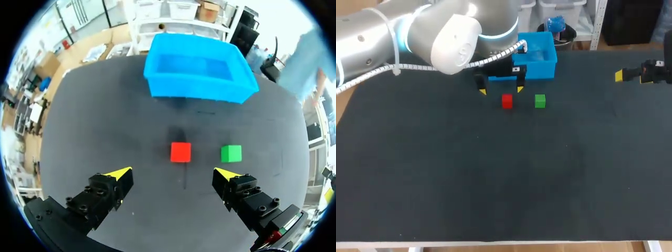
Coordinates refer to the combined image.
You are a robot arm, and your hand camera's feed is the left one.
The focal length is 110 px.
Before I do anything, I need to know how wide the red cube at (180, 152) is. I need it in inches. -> 1.3 inches
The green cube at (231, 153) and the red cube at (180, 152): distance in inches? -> 3.6 inches
